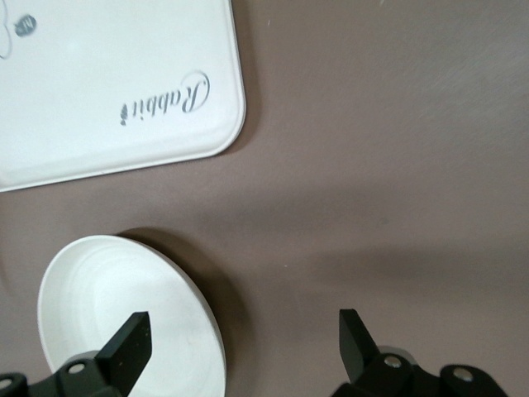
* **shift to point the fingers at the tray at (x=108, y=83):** 0.113 m to the left, 0.141 m up
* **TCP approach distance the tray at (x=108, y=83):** 0.106 m
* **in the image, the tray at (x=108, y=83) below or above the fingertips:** above
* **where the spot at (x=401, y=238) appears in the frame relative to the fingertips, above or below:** above
